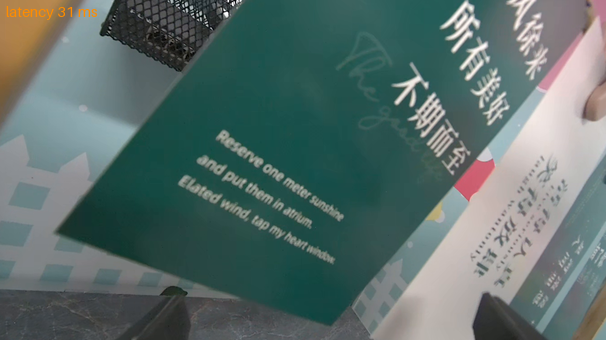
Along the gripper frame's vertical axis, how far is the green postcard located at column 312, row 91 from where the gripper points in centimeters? 6.2 up
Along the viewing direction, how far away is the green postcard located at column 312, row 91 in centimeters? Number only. 8.3
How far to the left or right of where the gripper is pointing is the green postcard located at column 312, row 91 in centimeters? 0.4 left
